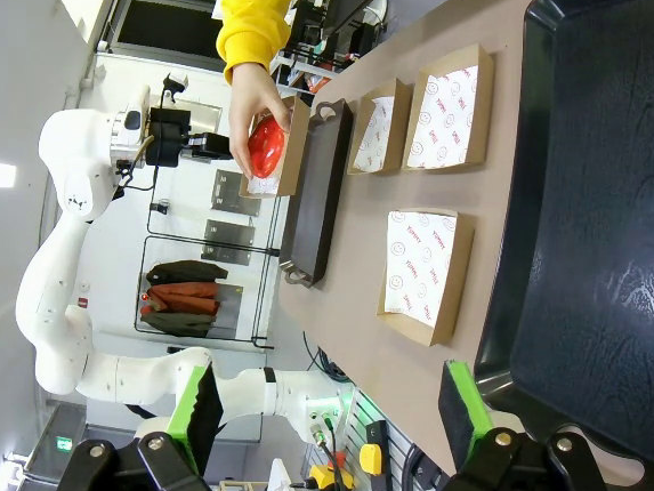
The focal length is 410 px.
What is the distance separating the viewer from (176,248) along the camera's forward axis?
406.0 centimetres

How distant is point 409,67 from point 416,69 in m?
0.022

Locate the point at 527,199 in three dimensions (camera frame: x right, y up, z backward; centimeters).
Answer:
(17.7, 4.2, -33.6)

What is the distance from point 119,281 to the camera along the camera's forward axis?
389.1cm

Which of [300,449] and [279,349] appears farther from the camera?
[279,349]

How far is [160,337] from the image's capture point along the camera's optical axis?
4.079m

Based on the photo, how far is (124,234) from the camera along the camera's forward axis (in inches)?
152.38

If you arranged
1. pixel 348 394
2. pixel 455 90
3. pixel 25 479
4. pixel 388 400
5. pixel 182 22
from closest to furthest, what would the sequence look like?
pixel 455 90
pixel 388 400
pixel 348 394
pixel 25 479
pixel 182 22

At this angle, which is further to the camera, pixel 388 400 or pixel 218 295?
pixel 218 295

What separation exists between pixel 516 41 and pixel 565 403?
1.196 ft

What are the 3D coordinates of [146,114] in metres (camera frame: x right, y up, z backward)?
(-0.258, 0.190, -0.538)

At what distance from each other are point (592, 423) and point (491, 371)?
11.0 cm

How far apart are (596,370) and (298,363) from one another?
10.921 ft

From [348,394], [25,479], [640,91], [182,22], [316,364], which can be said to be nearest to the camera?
[640,91]

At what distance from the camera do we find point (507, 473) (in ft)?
0.268

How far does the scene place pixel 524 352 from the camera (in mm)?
325

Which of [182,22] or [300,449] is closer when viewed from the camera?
[300,449]

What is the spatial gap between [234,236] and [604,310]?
4.170 metres

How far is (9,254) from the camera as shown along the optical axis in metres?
2.626

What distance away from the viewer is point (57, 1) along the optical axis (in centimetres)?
236.3

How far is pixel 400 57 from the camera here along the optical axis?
0.645 meters

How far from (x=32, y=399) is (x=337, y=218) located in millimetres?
4157

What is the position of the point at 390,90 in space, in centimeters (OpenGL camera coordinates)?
(9.9, 23.9, -60.6)
